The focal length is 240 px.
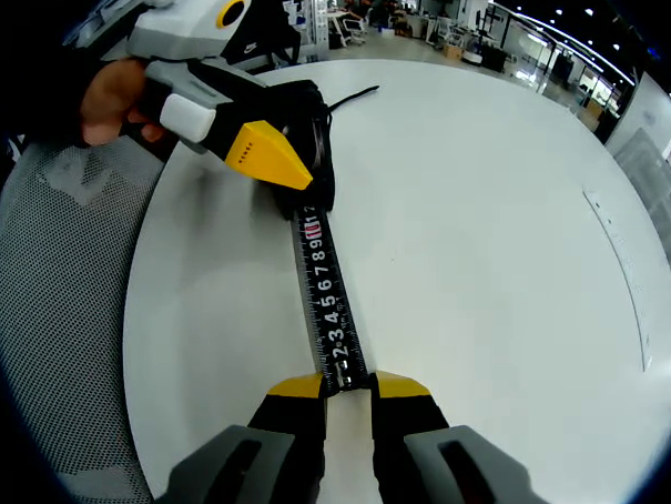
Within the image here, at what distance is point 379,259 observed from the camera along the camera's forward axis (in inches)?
6.26

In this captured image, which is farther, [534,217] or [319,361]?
[534,217]

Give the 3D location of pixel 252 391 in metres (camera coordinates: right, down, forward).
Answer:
(-0.052, 0.084, 0.119)

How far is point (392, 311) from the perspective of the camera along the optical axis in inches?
5.55

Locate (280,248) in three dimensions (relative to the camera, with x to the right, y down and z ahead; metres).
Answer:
(-0.040, -0.003, 0.166)

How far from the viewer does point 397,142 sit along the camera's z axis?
223 mm

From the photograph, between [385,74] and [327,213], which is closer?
[327,213]

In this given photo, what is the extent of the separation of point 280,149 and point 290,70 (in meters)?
0.411

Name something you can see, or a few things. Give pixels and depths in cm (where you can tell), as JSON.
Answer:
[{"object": "blade", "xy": [331, 312], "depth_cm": 12.6}, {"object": "grey mesh chair", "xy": [65, 268]}, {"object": "case", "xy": [306, 129], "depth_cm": 13.3}]

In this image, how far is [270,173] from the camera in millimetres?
126

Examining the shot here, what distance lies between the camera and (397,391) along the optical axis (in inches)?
3.22

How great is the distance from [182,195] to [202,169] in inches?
1.56

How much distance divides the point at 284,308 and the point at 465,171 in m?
0.210

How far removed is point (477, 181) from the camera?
19.6 cm

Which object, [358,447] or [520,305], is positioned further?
[520,305]

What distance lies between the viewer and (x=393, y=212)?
178mm

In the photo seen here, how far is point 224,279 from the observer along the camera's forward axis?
15.6 centimetres

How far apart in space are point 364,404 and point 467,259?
0.124 meters
